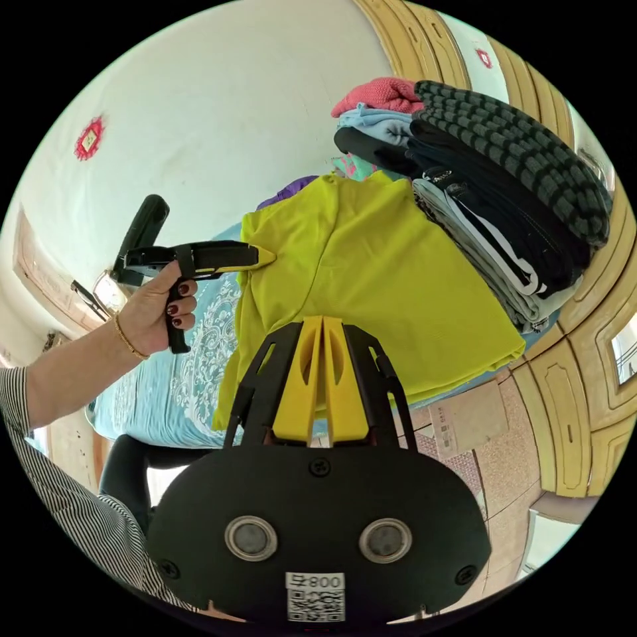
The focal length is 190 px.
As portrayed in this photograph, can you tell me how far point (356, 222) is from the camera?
0.266 meters

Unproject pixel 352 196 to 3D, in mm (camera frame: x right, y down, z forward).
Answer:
(60, -236, 298)

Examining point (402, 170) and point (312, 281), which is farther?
point (402, 170)

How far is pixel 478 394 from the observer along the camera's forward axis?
2.415 ft

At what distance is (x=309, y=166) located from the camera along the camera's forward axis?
3.001 feet

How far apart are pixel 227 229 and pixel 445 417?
176.4 centimetres

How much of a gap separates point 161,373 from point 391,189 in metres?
1.025

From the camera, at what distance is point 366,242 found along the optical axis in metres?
0.260

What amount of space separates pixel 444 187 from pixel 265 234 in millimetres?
388

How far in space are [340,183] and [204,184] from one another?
108.1 centimetres

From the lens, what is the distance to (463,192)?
239 mm

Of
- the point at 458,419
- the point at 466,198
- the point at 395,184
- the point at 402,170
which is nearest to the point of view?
the point at 466,198

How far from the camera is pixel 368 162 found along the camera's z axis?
49.8cm

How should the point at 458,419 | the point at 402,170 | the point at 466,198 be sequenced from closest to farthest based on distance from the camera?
the point at 466,198 < the point at 402,170 < the point at 458,419

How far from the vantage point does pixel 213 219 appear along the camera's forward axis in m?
1.025

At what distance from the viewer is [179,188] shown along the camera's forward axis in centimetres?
76.8

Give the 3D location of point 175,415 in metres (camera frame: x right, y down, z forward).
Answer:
(-0.508, 0.323, 0.480)

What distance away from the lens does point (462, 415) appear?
73.3 centimetres

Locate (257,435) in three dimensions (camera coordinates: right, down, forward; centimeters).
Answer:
(-2.2, 4.0, 5.7)

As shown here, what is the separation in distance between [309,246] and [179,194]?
124.4cm

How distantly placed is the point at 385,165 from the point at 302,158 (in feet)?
2.343

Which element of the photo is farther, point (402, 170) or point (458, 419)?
point (458, 419)

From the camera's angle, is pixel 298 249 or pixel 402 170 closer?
pixel 298 249
